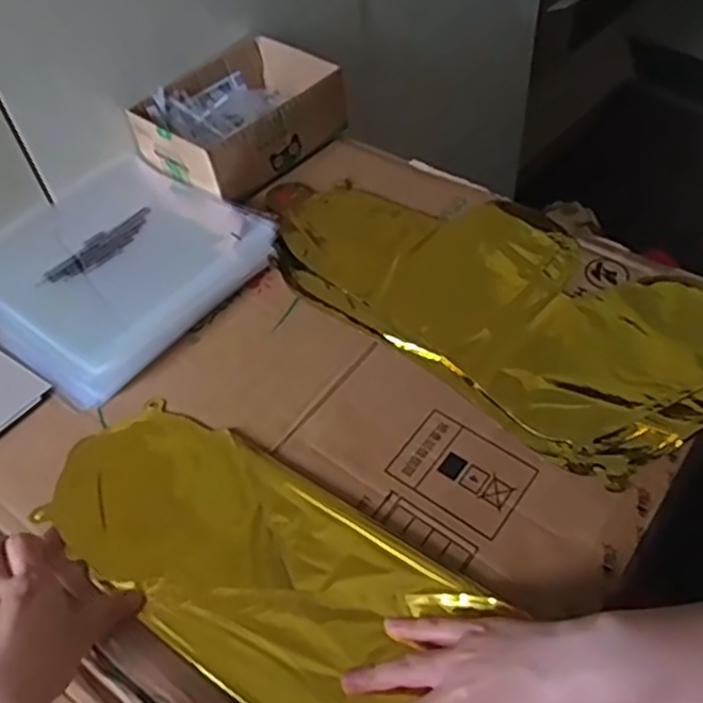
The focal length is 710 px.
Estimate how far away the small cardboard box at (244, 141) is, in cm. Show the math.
Edges: (160, 172), (333, 63)
True size ≈ 21.0 cm
Apparent size = sqrt((333 - 160)^2 + (172 - 63)^2) = 204 px
Distance = focal length * true size / apparent size = 710 * 21.0 / 204 = 73.1 cm
